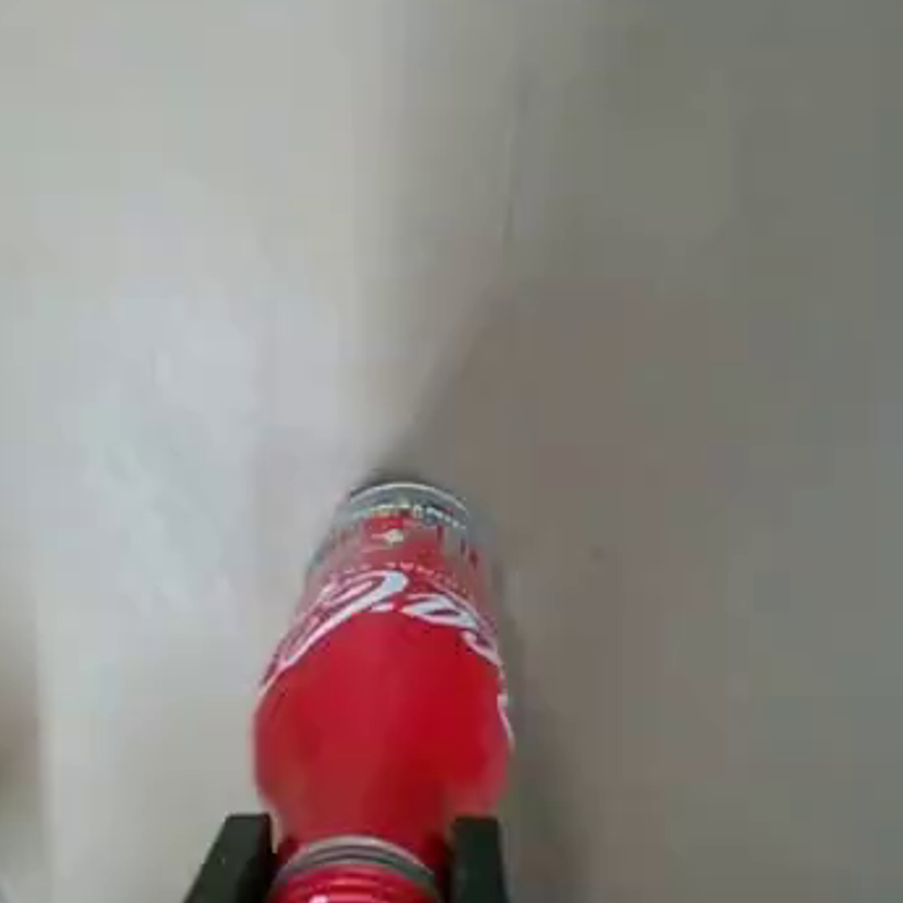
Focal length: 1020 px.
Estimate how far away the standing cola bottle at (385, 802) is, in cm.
17.6
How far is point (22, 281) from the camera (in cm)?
29.0
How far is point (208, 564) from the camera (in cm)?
31.2
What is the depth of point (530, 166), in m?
0.274
